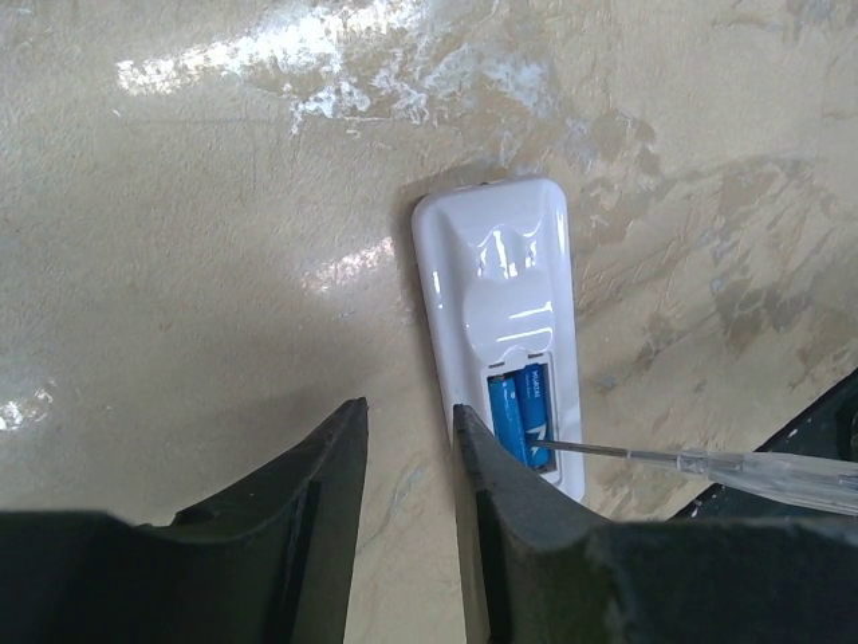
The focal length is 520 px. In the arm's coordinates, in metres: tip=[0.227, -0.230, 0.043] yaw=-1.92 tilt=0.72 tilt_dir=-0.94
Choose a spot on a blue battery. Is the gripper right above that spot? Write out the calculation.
Blue battery: at (502, 388)
Going straight down, the gripper lands at: (370, 377)
Gap right in the picture ≈ 0.040 m
Gap up in the picture ≈ -0.005 m
Picture right, in the arm's axes = (cos(yaw), sin(yaw)) = (cos(-1.92), sin(-1.92)) = (-0.342, -0.940)
Picture up, in the arm's axes = (-sin(yaw), cos(yaw)) = (0.940, -0.342)
Move = gap right * picture right + gap up * picture up = 0.040 * (-0.342, -0.940) + (-0.005) * (0.940, -0.342) = (-0.018, -0.036) m
Goal = tip + move = (0.227, -0.230) + (-0.018, -0.036) = (0.209, -0.266) m
Distance to move = sqrt((-0.018)^2 + (-0.036)^2) = 0.040 m
Lined up (within 0.02 m)? 0.040 >= 0.02, so no
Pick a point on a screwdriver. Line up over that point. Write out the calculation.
Screwdriver: at (809, 482)
Going straight down, the gripper lands at: (370, 377)
Gap right in the picture ≈ 0.085 m
Gap up in the picture ≈ -0.013 m
Picture right, in the arm's axes = (cos(yaw), sin(yaw)) = (cos(-1.92), sin(-1.92)) = (-0.342, -0.940)
Picture up, in the arm's axes = (-sin(yaw), cos(yaw)) = (0.940, -0.342)
Move = gap right * picture right + gap up * picture up = 0.085 * (-0.342, -0.940) + (-0.013) * (0.940, -0.342) = (-0.041, -0.075) m
Goal = tip + move = (0.227, -0.230) + (-0.041, -0.075) = (0.186, -0.305) m
Distance to move = sqrt((-0.041)^2 + (-0.075)^2) = 0.085 m
Lined up before moving (within 0.02 m)? 0.085 >= 0.02, so no
